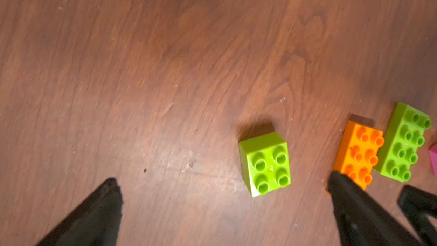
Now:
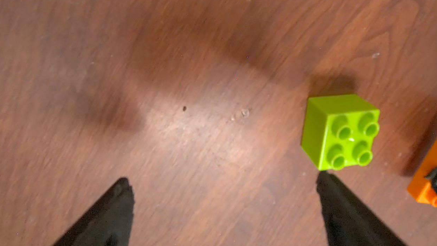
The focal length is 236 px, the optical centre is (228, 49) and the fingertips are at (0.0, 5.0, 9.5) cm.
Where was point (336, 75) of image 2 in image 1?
[255, 121]
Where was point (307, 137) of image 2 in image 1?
[244, 173]
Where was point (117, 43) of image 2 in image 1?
[89, 135]
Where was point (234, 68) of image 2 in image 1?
[176, 133]
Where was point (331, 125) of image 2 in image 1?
[251, 162]
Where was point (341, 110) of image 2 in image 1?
[257, 148]
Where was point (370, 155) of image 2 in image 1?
[288, 178]
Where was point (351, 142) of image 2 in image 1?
[271, 170]
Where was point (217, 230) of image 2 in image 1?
out of view
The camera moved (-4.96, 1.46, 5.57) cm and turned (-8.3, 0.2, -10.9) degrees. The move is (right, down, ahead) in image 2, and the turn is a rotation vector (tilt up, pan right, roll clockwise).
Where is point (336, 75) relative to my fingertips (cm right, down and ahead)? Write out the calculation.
In image 1: (255, 121)
Lens distortion: small
With the camera's turn undone = (255, 121) rotated by (8.3, -0.2, 10.9) degrees = (243, 89)
Shift in x = 243 − 336 = -93 px
Pixels from centre = 243 − 228 = 15 px
Depth = (focal length × move right − pixels from centre × move ahead) / shift = (236 × (-4.96) − 15 × 5.57) / (-93) = (-1170.56 − 83.55) / (-93) = -1254.11 / (-93) = 13.5 cm
Right of the camera = (x − centre x) × depth / focal length = (336 − 228) × 13.5 / 236 = 6.2 cm
Down from the camera = (y − centre y) × depth / focal length = (75 − 49) × 13.5 / 236 = 1.5 cm
Offset = (right, down, depth) − fingertips = (6.2, 1.5, 13.5) − (0.0, 5.0, 9.5) = (6.2, -3.5, 4.0) cm
Between the fingers? no
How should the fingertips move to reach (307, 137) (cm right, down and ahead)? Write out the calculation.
In image 1: (244, 173)
Lens distortion: small
With the camera's turn undone = (244, 173) rotated by (8.3, -0.2, 10.9) degrees = (223, 133)
Shift in x = 223 − 307 = -84 px
Pixels from centre = 223 − 228 = -5 px
Depth = (focal length × move right − pixels from centre × move ahead) / shift = (236 × (-4.96) − (-5) × 5.57) / (-84) = (-1170.56 − (-27.85)) / (-84) = -1142.71 / (-84) = 13.6 cm
Right of the camera ≈ 4.6 cm
Down from the camera ≈ 4.7 cm
Offset = (right, down, depth) − fingertips = (4.6, 4.7, 13.6) − (0.0, 5.0, 9.5) = (4.6, -0.3, 4.1) cm
Between the fingers? no
